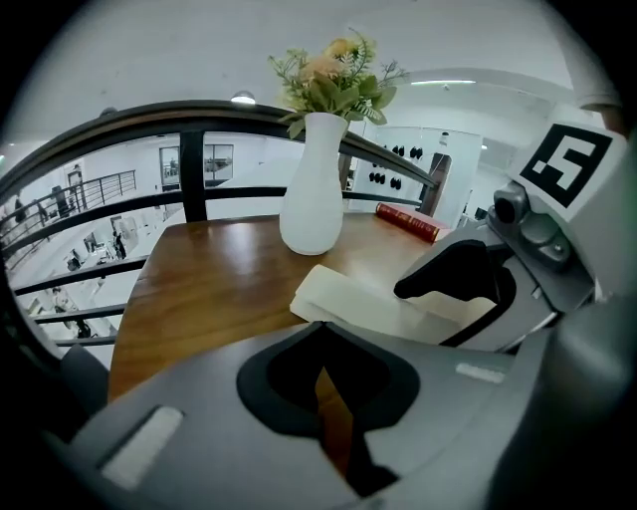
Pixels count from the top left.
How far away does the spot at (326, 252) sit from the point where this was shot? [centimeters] 26.4
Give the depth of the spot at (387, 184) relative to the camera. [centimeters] 390.4
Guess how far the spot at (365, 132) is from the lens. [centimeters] 331.6
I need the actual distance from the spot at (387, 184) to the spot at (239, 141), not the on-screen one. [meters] 4.801
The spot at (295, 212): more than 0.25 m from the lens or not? No
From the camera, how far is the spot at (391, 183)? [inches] 151.1
